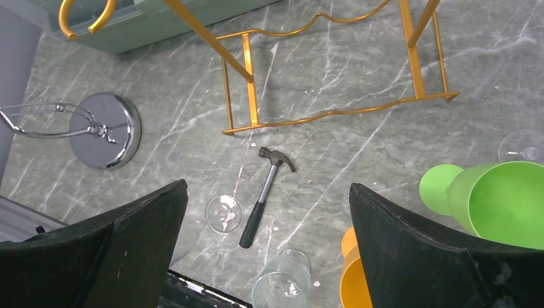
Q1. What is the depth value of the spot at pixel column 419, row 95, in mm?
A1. It's about 369 mm away.

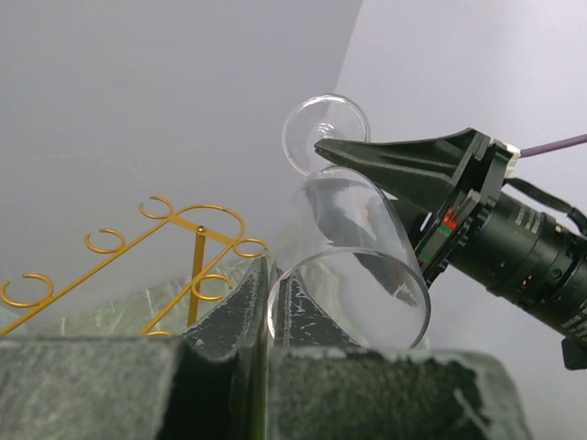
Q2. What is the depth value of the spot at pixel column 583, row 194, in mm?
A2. It's about 560 mm away.

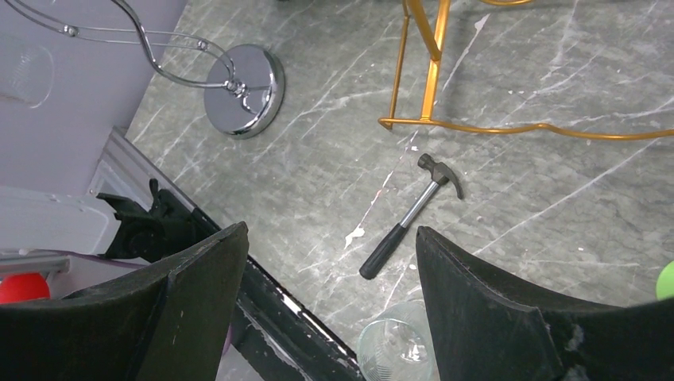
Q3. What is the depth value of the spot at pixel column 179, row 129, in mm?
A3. It's about 603 mm away.

